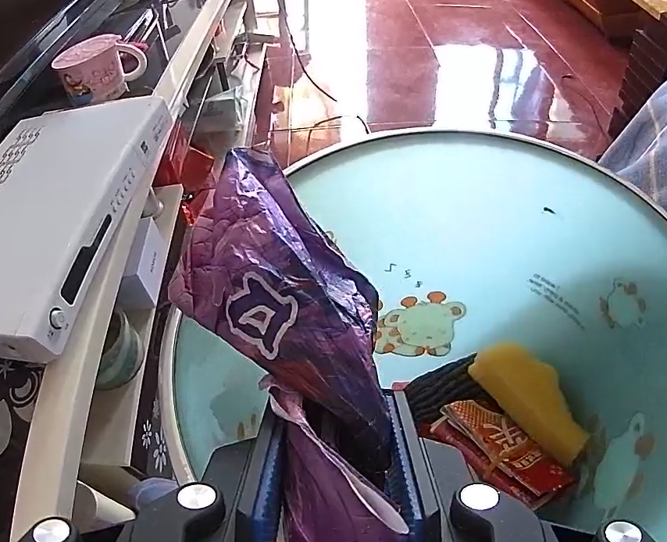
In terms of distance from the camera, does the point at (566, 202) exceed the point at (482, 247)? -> No.
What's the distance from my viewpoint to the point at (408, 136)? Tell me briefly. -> From the lens, the point at (408, 136) is about 216 mm away.
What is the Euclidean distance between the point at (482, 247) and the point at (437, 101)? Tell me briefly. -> Going straight from the point at (482, 247) to the point at (437, 101) covers 1265 mm.
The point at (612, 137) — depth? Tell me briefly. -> Seen from the camera, the point at (612, 137) lies at a depth of 1257 mm.
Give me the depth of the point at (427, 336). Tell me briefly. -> The distance from the camera to the point at (427, 336) is 331 mm.
